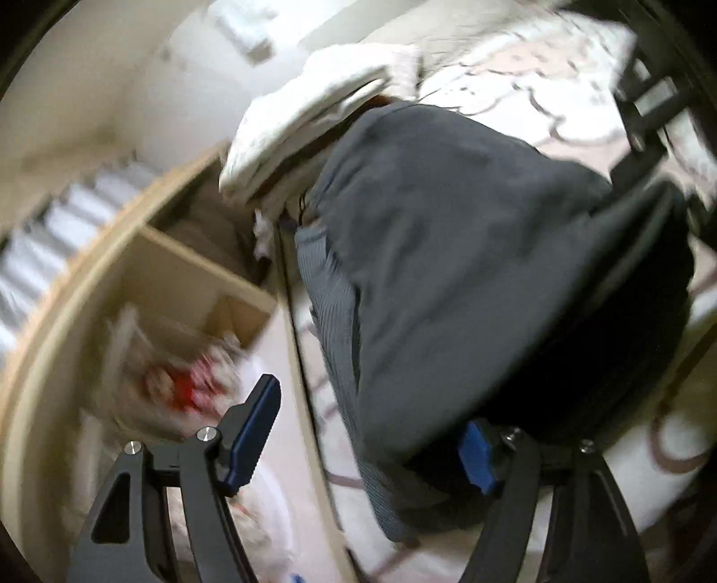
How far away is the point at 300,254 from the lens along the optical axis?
0.256 metres

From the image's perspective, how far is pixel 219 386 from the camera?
13.01 inches

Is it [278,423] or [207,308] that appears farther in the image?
[207,308]

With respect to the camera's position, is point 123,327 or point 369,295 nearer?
point 369,295

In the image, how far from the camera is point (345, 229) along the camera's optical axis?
0.575 ft

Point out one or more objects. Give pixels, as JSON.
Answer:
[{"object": "dark garment", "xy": [471, 278]}]

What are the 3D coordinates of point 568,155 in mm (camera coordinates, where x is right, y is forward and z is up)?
(252, 215, 181)

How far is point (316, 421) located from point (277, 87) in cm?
130.5

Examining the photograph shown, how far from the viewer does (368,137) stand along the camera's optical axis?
169 mm

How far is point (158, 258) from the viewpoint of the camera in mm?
293

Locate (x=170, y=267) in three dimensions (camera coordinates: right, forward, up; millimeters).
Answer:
(-248, 308, 54)

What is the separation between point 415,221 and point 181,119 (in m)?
1.344

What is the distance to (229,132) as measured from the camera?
3.204 ft

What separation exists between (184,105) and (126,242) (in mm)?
1121

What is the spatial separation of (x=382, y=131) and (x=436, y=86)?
2.099 feet

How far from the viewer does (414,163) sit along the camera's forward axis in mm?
155

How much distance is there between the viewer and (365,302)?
15.2 cm

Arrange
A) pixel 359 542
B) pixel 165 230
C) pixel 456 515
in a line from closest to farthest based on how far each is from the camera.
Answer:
pixel 456 515 < pixel 359 542 < pixel 165 230
